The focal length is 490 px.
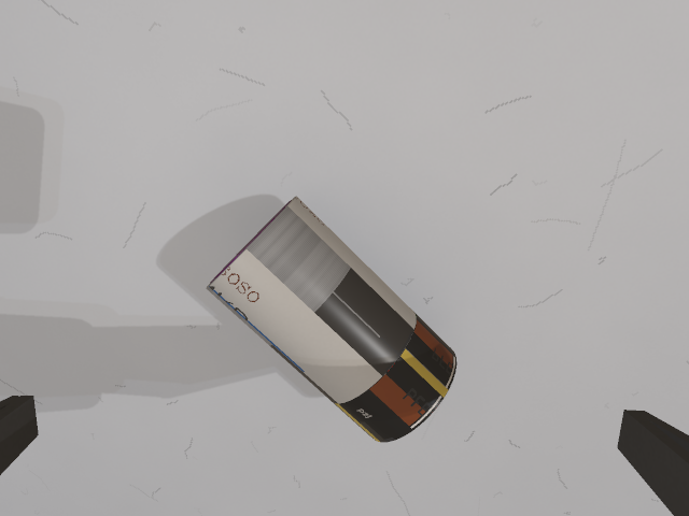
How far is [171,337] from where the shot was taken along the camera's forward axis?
158mm

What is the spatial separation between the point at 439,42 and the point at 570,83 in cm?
3.4

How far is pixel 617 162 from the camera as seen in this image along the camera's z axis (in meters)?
0.125

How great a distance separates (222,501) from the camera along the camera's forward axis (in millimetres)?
181

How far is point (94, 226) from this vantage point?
147 millimetres

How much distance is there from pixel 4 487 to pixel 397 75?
0.697 feet

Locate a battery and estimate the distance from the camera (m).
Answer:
[337,324], 0.114 m

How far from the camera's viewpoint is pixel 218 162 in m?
0.136

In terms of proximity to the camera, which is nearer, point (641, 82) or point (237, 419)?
point (641, 82)

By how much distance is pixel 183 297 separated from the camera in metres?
0.153

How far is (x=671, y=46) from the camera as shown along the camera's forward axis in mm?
114

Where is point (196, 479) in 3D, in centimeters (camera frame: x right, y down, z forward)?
(-5.4, 8.2, 17.9)

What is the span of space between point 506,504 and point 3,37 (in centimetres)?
20.9

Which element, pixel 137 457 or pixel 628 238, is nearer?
pixel 628 238

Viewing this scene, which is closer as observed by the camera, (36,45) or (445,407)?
(36,45)

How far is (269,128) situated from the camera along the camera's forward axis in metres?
0.131

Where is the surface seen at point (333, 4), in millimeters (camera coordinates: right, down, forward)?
(-3, -62, 119)

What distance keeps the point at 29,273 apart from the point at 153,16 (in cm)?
9.0
